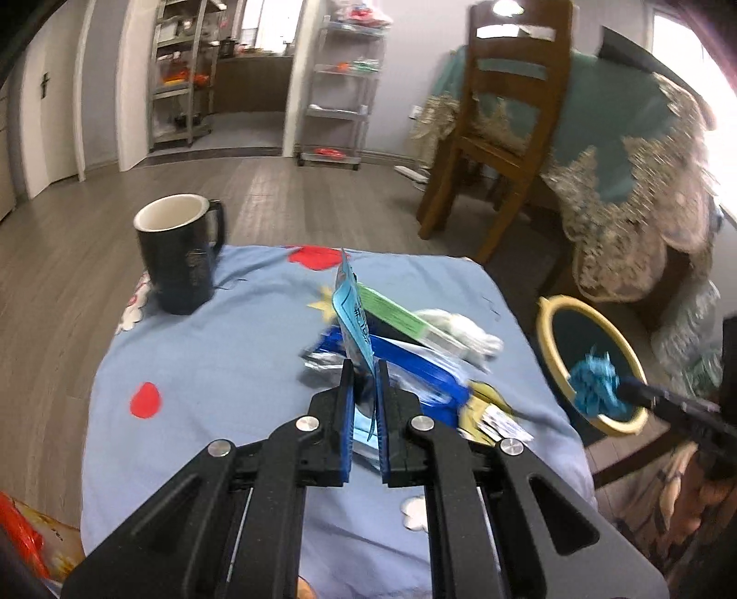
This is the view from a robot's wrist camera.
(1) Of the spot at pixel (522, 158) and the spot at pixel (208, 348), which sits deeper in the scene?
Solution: That would be the spot at pixel (522, 158).
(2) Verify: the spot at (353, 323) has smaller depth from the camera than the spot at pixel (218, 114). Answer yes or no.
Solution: yes
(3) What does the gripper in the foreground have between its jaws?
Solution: It has a thin, light blue packet between its jaws.
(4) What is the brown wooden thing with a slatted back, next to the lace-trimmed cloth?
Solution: It is a wooden chair.
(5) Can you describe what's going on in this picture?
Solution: A black gripper reaches over a cloth-covered surface with a mug and a pile of packets on it, while another gripper on the right holds something blue over a bin, in a room with a wooden chair and metal shelves.
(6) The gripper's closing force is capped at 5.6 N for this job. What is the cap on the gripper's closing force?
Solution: The closing force is capped at 5.6 N.
